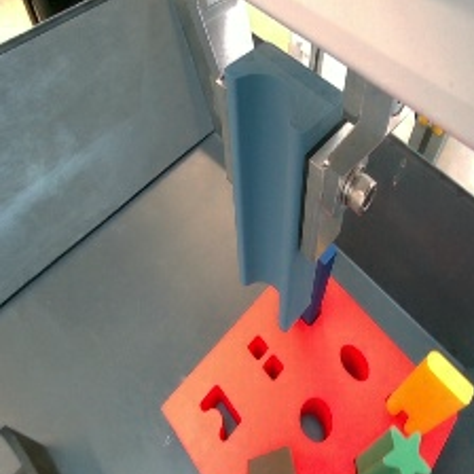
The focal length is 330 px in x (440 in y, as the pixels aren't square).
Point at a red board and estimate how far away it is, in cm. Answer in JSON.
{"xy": [263, 375], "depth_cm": 36.8}
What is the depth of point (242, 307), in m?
0.458
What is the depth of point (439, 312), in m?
0.426
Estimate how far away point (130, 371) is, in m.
0.415
